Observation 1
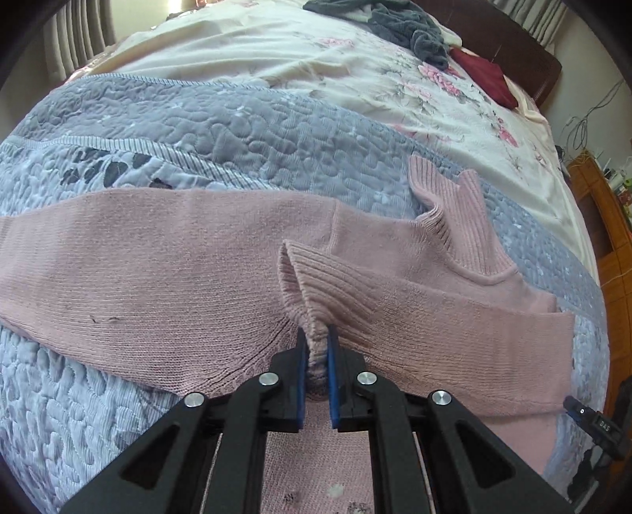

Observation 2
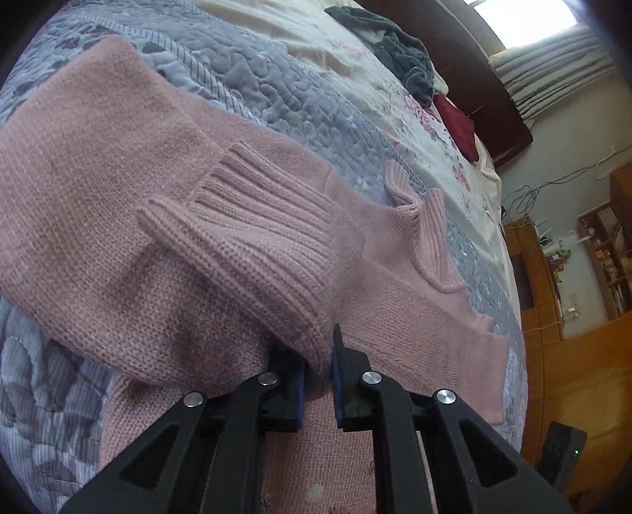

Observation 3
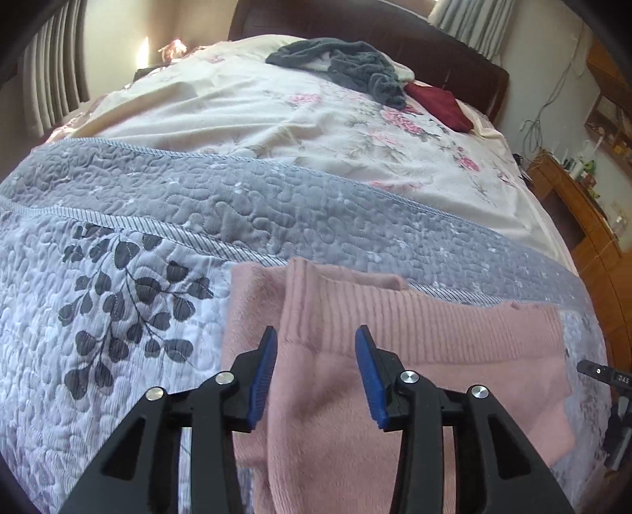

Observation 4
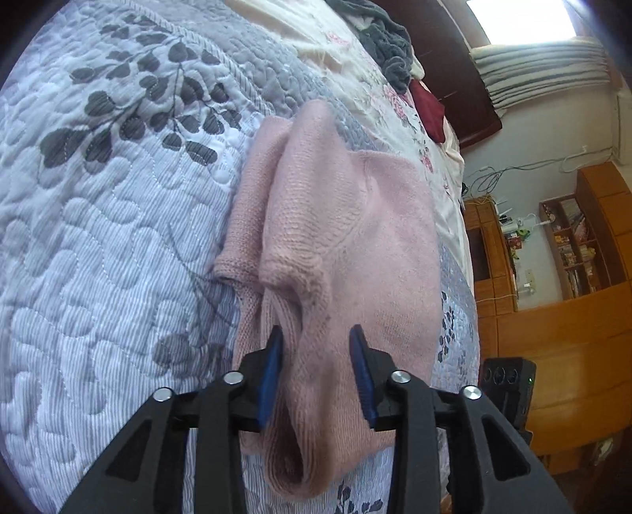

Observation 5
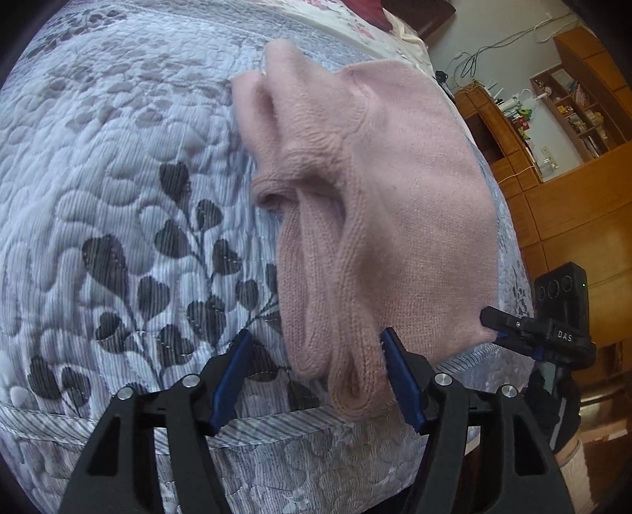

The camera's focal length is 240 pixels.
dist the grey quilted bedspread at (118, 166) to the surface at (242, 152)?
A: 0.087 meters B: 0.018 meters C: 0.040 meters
A: 0.087 meters
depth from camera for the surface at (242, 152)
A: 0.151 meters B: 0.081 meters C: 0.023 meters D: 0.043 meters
A: 0.151 meters
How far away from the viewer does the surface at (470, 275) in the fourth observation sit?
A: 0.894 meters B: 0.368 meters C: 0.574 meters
A: 0.894 meters
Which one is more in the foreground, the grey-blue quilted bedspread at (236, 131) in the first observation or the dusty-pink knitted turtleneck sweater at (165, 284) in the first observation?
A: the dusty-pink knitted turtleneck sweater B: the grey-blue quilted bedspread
A: the dusty-pink knitted turtleneck sweater
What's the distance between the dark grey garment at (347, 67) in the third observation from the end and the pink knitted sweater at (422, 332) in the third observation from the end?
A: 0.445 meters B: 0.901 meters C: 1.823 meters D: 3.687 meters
B: 0.901 meters
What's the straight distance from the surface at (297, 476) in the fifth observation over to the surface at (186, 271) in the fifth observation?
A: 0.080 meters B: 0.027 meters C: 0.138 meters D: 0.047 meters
C: 0.138 meters
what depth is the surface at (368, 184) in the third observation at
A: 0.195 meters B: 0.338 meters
B: 0.338 meters
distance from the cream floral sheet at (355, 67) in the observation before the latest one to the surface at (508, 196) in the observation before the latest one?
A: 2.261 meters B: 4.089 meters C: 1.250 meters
A: 2.261 meters
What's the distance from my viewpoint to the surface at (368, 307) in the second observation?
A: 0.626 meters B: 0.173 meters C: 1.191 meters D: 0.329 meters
B: 0.173 meters
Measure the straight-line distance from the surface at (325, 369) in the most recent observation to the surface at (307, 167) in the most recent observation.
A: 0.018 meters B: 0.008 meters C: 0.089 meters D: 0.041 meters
C: 0.089 meters
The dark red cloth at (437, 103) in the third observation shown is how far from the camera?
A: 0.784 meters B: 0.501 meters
A: 0.784 meters
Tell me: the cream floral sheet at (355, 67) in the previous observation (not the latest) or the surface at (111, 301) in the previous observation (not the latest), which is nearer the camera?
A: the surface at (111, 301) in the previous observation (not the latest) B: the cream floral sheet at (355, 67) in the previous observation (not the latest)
A: the surface at (111, 301) in the previous observation (not the latest)
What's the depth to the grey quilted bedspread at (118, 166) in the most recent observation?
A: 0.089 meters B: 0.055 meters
A: 0.089 meters
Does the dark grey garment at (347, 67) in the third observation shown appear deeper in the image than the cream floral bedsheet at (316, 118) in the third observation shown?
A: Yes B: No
A: Yes
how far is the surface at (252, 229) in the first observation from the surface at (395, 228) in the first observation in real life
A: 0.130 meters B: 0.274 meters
A: 0.130 meters
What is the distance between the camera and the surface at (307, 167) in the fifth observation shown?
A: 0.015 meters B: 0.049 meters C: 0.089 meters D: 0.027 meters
C: 0.089 meters
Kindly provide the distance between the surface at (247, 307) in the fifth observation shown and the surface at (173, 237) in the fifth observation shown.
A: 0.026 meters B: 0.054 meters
B: 0.054 meters
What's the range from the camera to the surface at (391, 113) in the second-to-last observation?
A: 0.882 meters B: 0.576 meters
B: 0.576 meters
